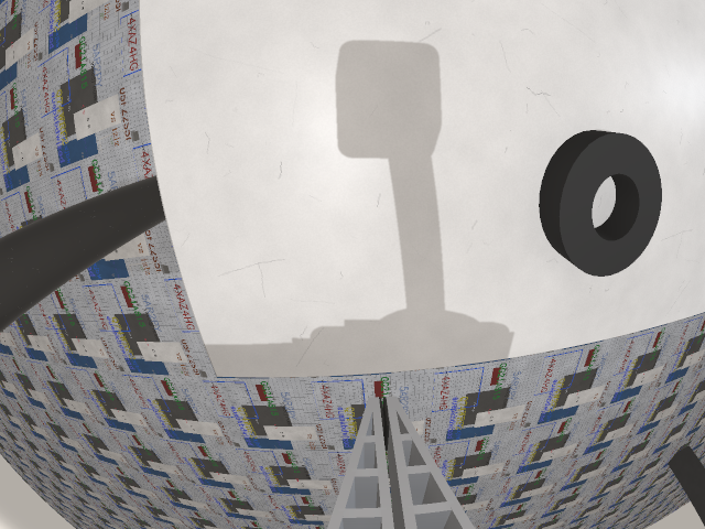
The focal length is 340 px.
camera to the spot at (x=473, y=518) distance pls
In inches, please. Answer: 55 inches
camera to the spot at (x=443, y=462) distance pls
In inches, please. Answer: 45 inches
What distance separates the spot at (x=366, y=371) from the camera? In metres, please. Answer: 0.18 metres
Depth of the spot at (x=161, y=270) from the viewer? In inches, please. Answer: 33 inches
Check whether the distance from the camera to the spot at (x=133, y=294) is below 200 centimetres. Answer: yes
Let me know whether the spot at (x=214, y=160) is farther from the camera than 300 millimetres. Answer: no
